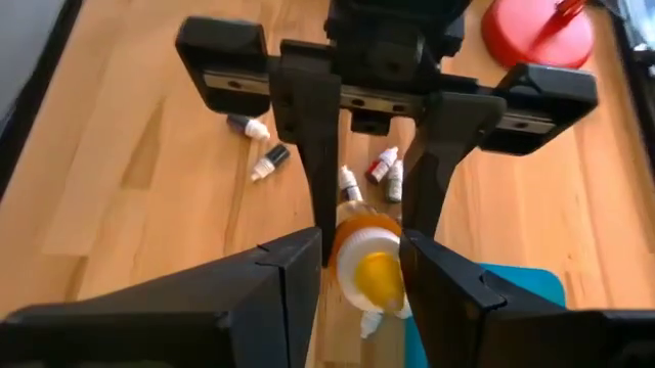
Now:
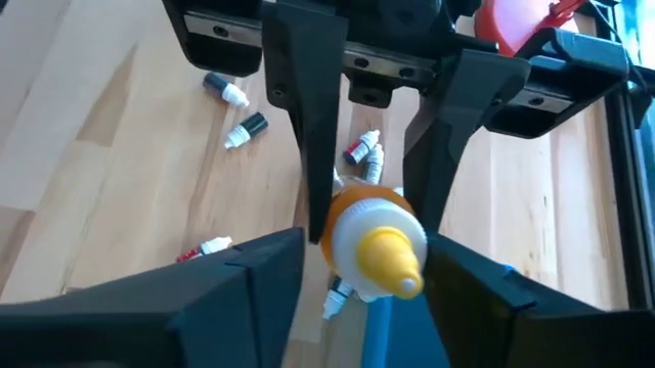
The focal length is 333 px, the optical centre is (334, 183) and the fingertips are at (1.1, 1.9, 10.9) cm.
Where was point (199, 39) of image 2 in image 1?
[216, 91]
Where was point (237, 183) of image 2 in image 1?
[266, 212]
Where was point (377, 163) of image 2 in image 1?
[397, 179]
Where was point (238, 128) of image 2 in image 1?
[263, 160]
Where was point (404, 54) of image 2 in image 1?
[396, 93]
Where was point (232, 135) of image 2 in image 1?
[258, 167]
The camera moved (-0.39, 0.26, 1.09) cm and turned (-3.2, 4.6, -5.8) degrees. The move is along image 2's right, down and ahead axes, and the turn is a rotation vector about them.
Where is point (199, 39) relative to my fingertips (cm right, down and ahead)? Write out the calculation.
Same point in image 1: (216, 91)
Lens distortion: small, but the shift is too small to rely on once the turn is undone
Depth ~ 14.8 cm
Right of the camera = (x - centre x) * depth / focal length = (199 - 334) * 14.8 / 333 = -6.0 cm
Down from the camera = (y - centre y) * depth / focal length = (39 - 183) * 14.8 / 333 = -6.4 cm
From the fingertips = (right, down, depth) - fingertips = (-6.0, -6.4, 14.8) - (1.1, 1.9, 10.9) = (-7.1, -8.3, 3.9) cm
Between the fingers? no
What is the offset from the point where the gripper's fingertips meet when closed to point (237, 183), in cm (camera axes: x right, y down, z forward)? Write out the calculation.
Same point in image 1: (266, 212)
Lens distortion: small
With the camera's turn undone = (266, 212) rotated by (3.2, -4.6, 5.8) degrees = (236, 185)
Disparity in y = 185 - 183 = 2 px, too small to triangulate
Depth ~ 32.6 cm
Right of the camera = (x - centre x) * depth / focal length = (237 - 334) * 32.6 / 333 = -9.5 cm
Down from the camera = (y - centre y) * depth / focal length = (183 - 183) * 32.6 / 333 = 0.0 cm
From the fingertips = (right, down, depth) - fingertips = (-9.5, 0.0, 32.6) - (1.1, 1.9, 10.9) = (-10.6, -1.9, 21.7) cm
Between the fingers? no
